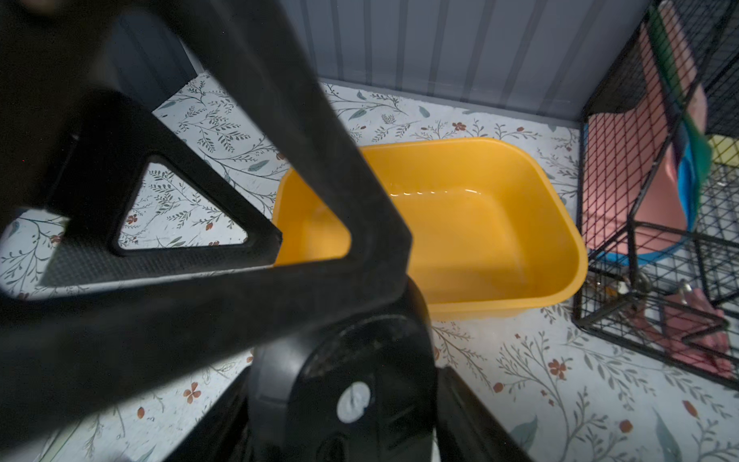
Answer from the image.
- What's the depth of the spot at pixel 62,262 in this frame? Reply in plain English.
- Looks like 80 mm.
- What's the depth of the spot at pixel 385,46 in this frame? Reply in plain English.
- Looks like 424 mm.
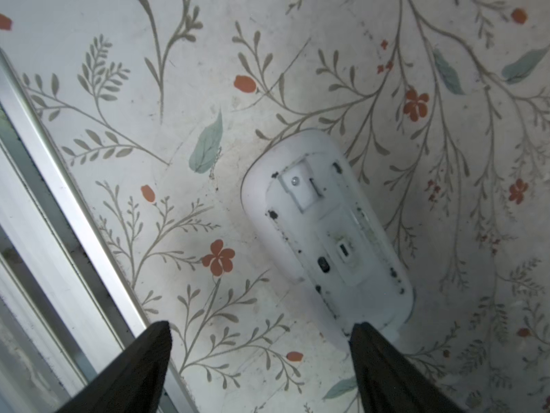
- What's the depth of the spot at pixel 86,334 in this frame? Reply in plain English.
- Looks like 127 mm.
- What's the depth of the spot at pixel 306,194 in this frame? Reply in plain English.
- Looks like 103 mm.
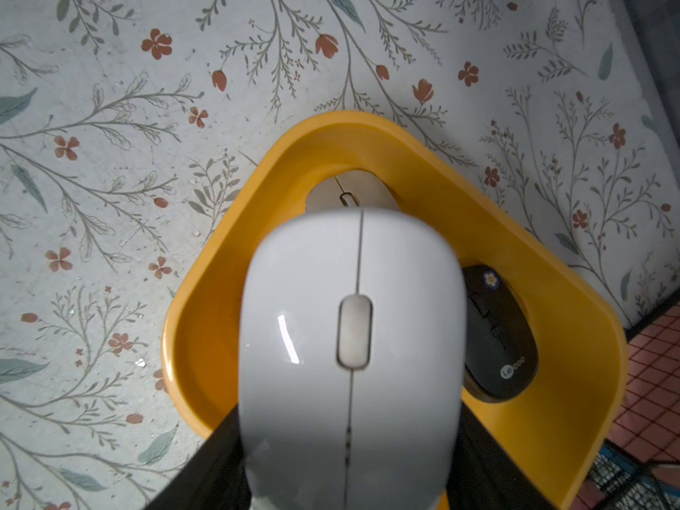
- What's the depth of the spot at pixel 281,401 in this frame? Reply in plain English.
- Looks like 68 mm.
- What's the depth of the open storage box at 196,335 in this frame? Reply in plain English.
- Looks like 144 mm.
